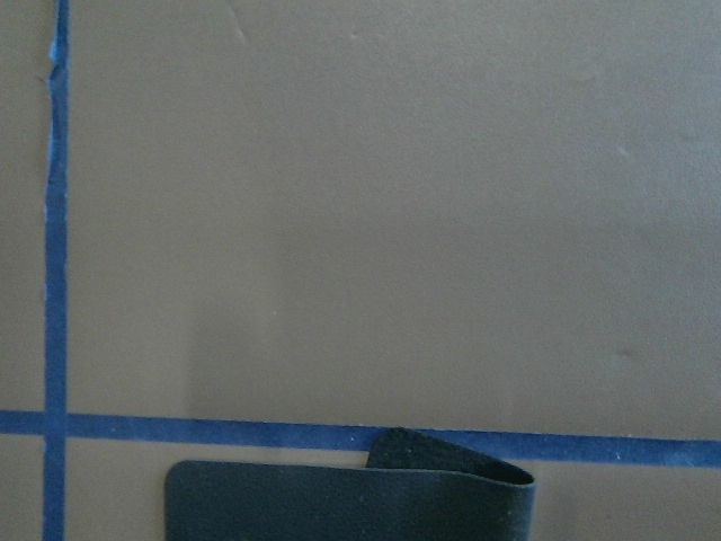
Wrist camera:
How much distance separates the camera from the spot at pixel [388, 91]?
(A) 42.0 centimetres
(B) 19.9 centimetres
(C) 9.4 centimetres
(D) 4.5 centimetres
B
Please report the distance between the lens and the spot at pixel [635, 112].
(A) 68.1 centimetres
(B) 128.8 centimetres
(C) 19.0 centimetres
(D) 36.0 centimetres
C
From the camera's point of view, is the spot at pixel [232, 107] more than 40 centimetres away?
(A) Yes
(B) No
B
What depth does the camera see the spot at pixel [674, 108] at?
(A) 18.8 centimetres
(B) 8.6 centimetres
A
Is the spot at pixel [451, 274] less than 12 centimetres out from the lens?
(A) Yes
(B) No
B
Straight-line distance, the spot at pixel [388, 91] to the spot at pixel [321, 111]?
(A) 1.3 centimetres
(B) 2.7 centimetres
B
